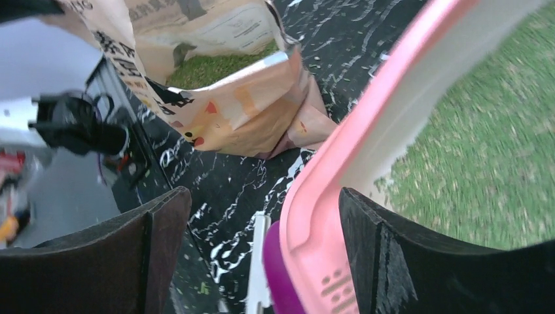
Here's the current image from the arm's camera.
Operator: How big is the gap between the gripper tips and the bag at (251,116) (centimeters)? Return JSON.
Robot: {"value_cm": 13.5}
